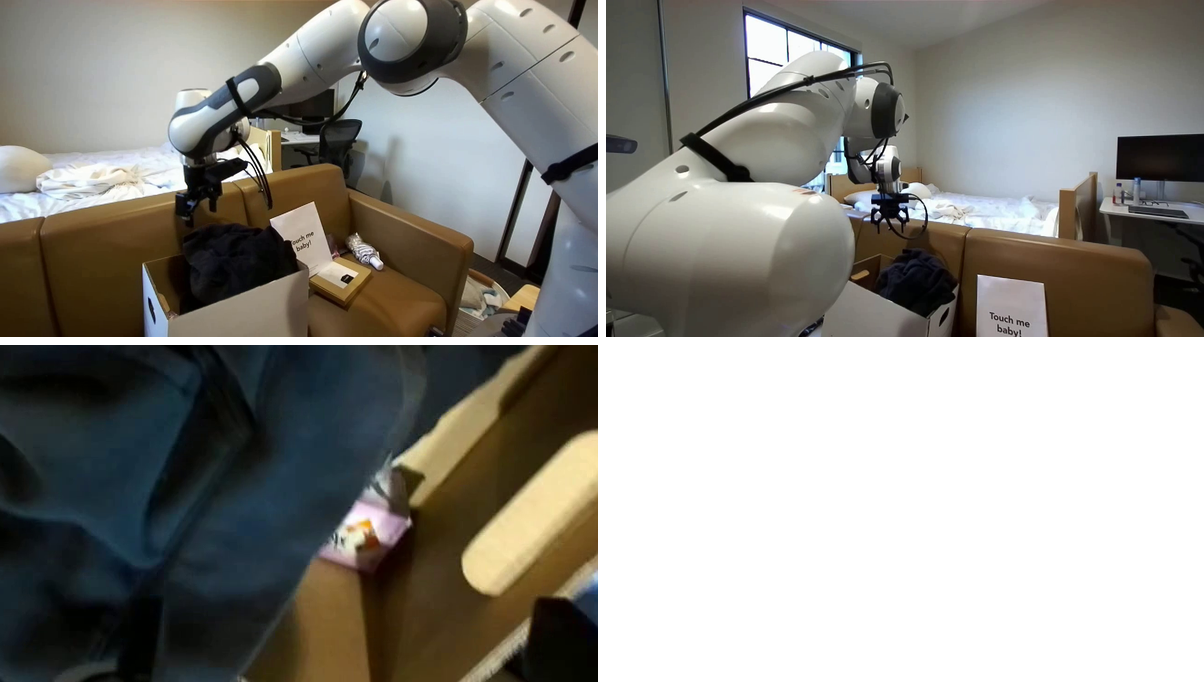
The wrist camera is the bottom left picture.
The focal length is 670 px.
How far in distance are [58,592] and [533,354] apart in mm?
429

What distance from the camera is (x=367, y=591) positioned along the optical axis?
0.540m

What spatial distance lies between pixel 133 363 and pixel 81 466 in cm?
4.1

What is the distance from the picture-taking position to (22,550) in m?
0.261

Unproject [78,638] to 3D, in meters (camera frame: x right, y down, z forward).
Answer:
(-0.095, 0.053, 0.276)

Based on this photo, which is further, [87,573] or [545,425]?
[545,425]

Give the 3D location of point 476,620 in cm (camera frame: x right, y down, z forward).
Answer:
(9.6, 5.9, 37.8)

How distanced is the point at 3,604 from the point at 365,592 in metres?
0.331

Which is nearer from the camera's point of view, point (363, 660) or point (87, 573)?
point (87, 573)

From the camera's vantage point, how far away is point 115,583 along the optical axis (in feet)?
0.909

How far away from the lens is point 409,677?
1.321 feet

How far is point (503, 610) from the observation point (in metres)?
0.360

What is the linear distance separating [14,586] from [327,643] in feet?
0.817

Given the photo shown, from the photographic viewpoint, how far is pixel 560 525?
0.363m

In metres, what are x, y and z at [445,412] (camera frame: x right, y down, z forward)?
(0.113, -0.078, 0.546)

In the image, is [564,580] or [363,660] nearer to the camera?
[564,580]

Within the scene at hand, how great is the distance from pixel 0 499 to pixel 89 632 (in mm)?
72

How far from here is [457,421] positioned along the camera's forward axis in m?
0.575

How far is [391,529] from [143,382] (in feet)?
1.100

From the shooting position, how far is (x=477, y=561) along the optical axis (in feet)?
1.234

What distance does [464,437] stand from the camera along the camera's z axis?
0.577 meters
